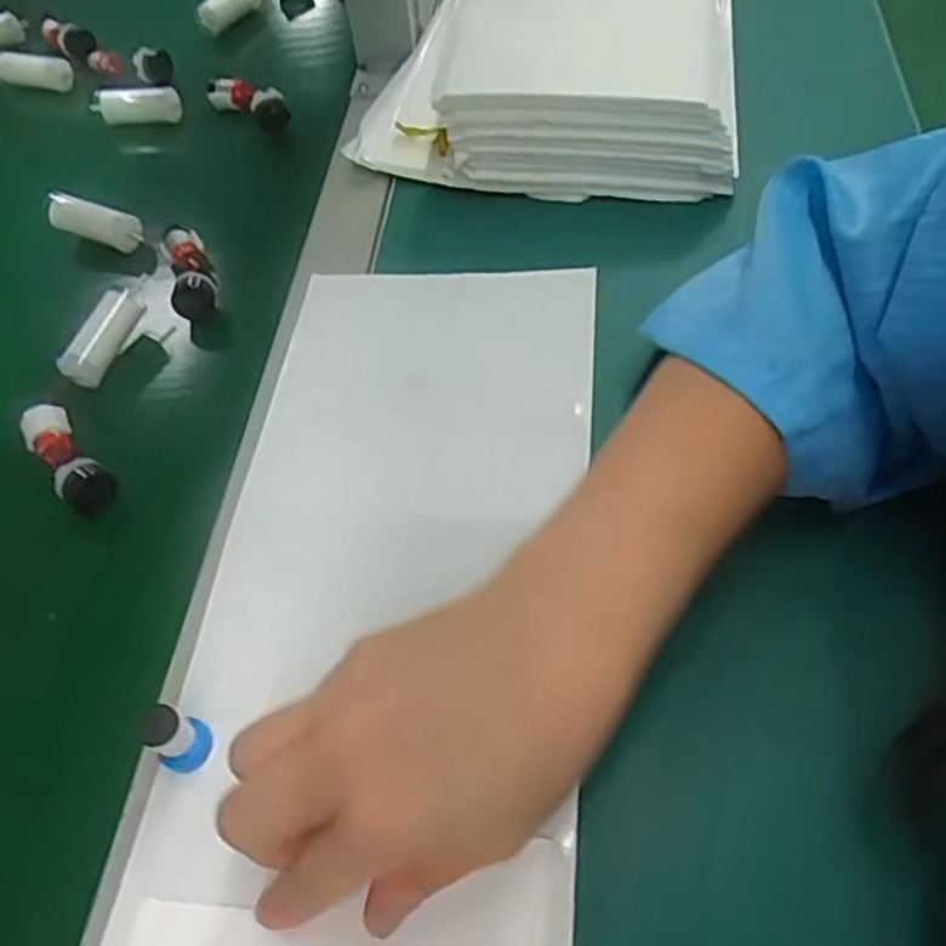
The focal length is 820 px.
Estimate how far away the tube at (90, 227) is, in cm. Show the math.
Endpoints: (47, 203), (144, 240)
True span: about 5.9 cm
Span in the image = sqrt((144 - 47)^2 + (240 - 203)^2) = 104 px
Distance from the camera = focal length * true span / span in the image = 820 * 5.9 / 104 = 46.5 cm
